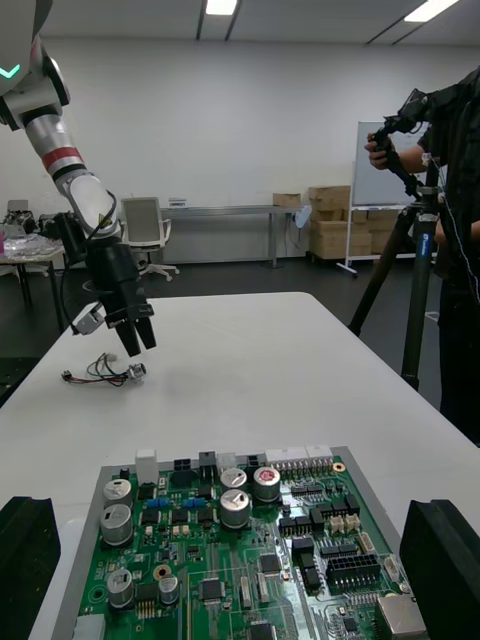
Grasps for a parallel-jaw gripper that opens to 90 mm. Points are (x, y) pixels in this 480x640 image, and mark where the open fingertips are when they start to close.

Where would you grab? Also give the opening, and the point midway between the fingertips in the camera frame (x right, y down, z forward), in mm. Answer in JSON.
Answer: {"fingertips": [[84, 542], [150, 521]], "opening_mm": 39, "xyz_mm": [-70, 128, 236]}

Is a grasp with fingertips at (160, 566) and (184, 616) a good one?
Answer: Yes

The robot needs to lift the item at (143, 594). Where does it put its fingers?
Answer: [[133, 624], [146, 569]]

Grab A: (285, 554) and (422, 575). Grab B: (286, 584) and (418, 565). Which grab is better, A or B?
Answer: B

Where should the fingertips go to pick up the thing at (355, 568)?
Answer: [[344, 549], [365, 595]]

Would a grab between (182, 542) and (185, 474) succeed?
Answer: No

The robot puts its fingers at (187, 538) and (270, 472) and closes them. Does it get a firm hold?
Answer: No

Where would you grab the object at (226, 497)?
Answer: [[226, 551], [233, 464]]

